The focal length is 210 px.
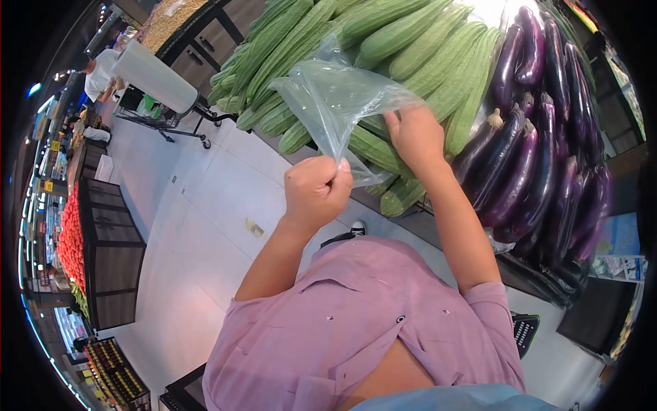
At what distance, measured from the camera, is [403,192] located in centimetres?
40.3

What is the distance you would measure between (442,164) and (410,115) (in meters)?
0.086

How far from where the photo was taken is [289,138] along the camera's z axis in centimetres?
45.2

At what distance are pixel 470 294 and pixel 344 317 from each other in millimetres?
208

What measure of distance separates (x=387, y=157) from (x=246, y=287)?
31.7 cm

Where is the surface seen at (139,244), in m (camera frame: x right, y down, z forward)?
(-2.300, 0.435, 1.670)

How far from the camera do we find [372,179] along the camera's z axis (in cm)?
32.7

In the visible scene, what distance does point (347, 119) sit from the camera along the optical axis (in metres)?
0.234

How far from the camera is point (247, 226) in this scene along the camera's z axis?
1467 mm

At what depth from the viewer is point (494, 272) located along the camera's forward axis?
0.843 ft

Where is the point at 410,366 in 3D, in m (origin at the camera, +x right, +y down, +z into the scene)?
(0.079, 0.163, 0.160)

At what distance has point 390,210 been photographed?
0.408 meters

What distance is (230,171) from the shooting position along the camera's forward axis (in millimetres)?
1543

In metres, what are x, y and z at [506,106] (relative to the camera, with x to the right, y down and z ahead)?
(0.373, -0.219, 0.298)

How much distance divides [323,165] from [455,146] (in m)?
0.267

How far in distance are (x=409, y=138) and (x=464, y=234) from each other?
167 millimetres

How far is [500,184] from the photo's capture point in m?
0.346
